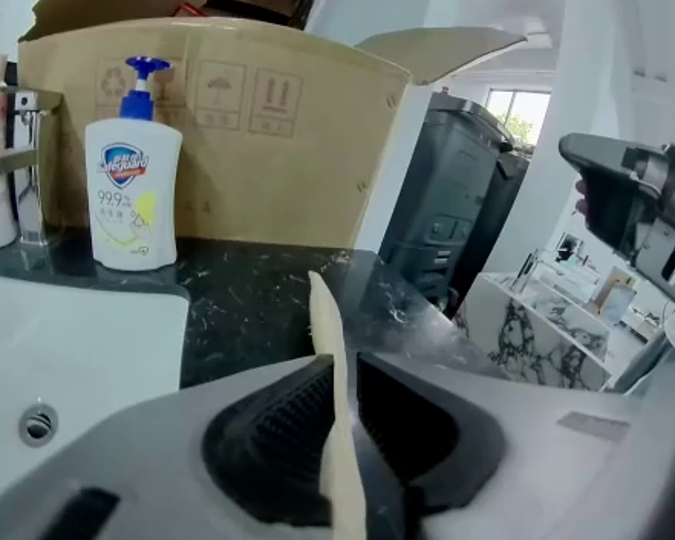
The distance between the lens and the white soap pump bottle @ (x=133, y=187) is 15.4 cm.
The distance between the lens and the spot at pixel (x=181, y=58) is 14.4 cm.
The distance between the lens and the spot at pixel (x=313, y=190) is 29.7 cm.
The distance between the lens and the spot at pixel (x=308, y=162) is 26.7 cm.
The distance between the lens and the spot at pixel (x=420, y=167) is 76.0 cm.
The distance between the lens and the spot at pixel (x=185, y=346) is 15.5 cm.
